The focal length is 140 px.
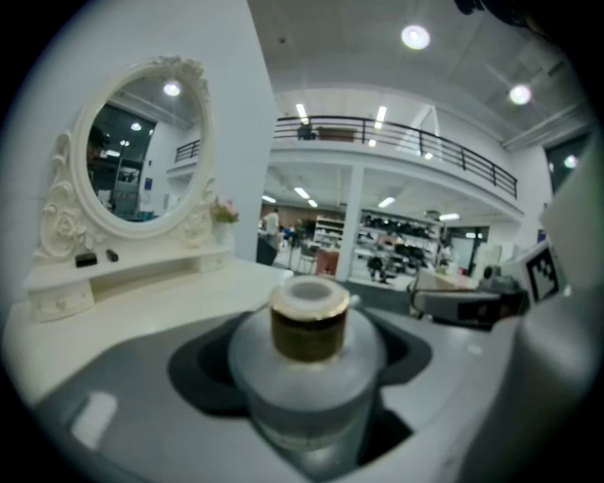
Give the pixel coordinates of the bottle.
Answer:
(307, 364)

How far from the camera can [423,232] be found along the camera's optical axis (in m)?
2.158

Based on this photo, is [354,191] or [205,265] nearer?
[205,265]

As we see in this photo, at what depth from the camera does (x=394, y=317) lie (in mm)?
96

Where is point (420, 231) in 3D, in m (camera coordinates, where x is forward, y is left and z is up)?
(2.175, -2.166, 0.216)

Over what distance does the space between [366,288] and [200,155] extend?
266.2 centimetres

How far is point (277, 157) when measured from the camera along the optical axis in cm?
234.9

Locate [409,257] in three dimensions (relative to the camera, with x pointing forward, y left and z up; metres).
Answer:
(2.211, -1.920, -0.249)

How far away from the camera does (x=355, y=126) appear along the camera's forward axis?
2.165m

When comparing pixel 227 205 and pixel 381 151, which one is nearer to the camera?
pixel 227 205

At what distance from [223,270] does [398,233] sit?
2.701 m

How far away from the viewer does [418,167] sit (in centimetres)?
186.3

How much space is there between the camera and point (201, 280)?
394mm

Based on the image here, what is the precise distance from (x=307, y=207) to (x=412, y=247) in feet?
11.193

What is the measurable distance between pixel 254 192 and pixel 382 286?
8.642 feet

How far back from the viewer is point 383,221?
2454mm

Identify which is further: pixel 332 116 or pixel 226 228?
pixel 332 116

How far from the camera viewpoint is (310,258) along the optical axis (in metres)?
3.108
